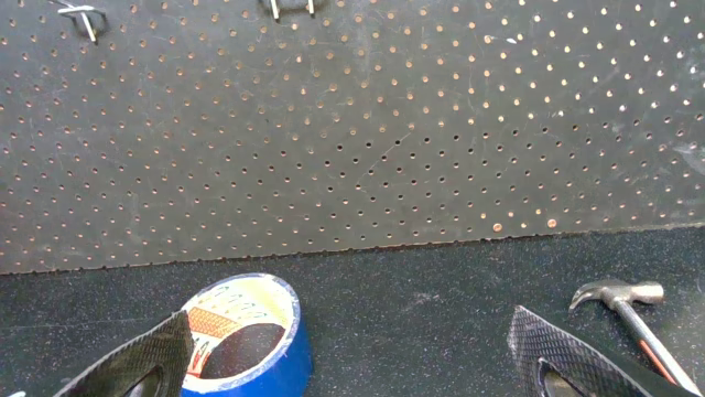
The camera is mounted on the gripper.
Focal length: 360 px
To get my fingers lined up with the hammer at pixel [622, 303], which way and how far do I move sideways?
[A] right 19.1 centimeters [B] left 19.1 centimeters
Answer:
[A] right 19.1 centimeters
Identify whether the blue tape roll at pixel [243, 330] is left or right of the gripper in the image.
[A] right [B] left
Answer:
[B] left
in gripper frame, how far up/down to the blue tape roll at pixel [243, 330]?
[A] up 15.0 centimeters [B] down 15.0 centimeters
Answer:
[B] down 15.0 centimeters
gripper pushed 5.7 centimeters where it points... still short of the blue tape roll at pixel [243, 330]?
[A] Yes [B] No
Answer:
[A] Yes
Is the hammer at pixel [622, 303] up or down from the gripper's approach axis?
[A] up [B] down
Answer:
[B] down
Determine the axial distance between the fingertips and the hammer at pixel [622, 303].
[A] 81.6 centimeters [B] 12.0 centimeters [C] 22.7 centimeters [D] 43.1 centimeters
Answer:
[B] 12.0 centimeters
